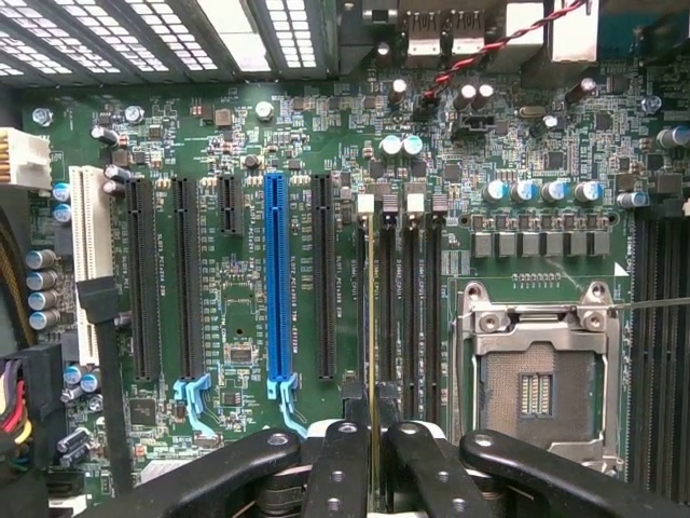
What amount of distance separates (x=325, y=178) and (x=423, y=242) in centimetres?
5.2

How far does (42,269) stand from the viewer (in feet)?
0.629

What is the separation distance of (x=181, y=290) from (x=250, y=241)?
0.038 m

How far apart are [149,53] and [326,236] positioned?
0.099 meters

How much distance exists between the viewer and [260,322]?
0.642ft

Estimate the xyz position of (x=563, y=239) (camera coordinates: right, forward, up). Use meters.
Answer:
(0.097, 0.187, 0.011)

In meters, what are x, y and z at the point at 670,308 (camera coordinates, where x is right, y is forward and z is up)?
(0.149, 0.191, -0.020)

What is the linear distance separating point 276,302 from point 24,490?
123mm

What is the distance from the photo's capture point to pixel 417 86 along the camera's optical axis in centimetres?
18.7

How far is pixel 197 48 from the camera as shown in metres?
0.156

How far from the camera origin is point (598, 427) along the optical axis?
0.194 meters

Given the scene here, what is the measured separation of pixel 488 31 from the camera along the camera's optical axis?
17.1cm

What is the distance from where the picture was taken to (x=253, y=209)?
19.2 centimetres

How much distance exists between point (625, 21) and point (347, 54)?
11.6cm

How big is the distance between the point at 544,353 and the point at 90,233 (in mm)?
207

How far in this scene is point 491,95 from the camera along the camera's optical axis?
0.178m

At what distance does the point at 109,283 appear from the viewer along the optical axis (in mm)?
179

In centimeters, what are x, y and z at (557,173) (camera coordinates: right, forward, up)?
(9.6, 18.9, 4.1)
